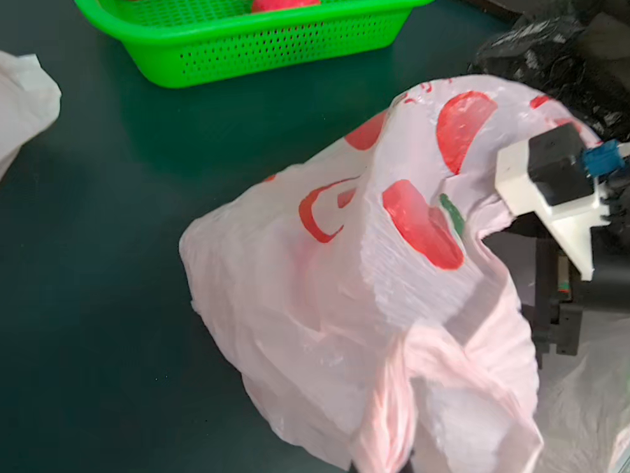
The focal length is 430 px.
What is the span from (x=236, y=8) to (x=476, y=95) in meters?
0.369

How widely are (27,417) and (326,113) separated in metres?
0.354

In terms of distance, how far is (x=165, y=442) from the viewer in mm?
329

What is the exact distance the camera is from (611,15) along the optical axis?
0.368 meters

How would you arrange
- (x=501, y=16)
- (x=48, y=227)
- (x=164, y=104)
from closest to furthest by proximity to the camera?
(x=48, y=227), (x=164, y=104), (x=501, y=16)

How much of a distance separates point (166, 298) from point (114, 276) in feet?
0.147

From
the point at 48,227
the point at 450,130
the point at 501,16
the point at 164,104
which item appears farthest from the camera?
the point at 501,16

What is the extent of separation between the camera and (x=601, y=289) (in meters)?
0.240

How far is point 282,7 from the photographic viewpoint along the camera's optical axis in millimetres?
440

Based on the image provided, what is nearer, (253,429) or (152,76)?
(253,429)

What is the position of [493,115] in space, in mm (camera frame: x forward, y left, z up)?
(245, -109, 69)

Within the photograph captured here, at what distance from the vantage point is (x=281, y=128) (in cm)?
46.2

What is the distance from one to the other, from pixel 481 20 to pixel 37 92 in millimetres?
543

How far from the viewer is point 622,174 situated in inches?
7.92

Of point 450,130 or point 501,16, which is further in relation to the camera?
point 501,16

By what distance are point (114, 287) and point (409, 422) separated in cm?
33.9

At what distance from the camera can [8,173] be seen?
1.347ft

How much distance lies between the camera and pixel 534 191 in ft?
0.714

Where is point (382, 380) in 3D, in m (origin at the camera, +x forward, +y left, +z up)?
(0.091, -0.015, -0.029)

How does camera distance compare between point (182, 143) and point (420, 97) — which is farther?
point (182, 143)

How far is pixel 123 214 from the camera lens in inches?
15.91

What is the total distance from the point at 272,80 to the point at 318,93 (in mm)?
53

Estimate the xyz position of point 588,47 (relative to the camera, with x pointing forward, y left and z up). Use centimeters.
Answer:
(40.2, -28.3, 18.3)
